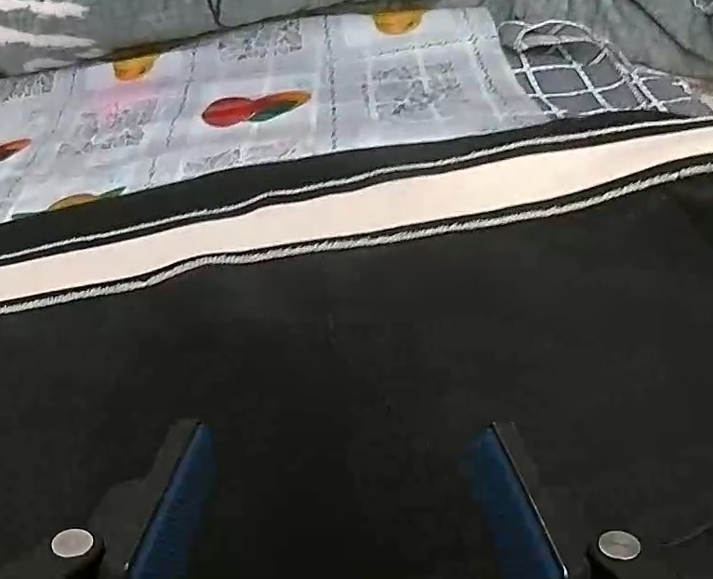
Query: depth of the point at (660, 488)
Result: about 16.2 cm
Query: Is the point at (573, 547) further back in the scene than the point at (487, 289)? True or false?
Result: false
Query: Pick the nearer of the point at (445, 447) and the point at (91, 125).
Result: the point at (445, 447)
